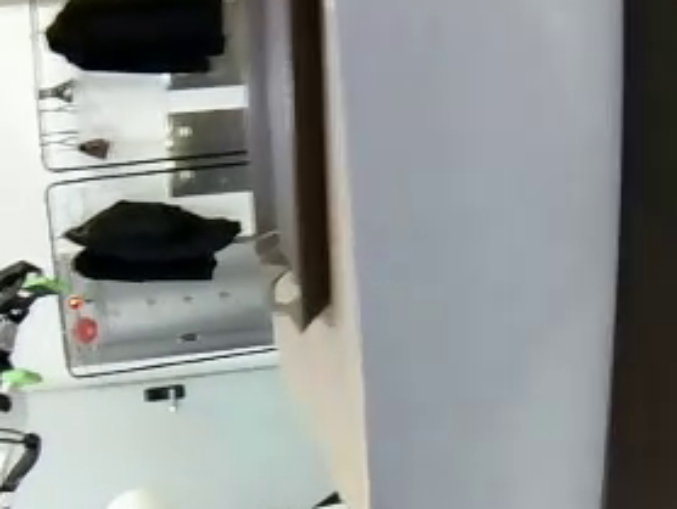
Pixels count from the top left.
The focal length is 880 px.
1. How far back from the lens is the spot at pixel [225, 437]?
approximately 4883 millimetres
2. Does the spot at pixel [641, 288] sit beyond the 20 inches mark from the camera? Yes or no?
no
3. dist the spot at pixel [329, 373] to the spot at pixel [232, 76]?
approximately 3805 millimetres
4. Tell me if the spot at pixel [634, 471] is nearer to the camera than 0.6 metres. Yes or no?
yes
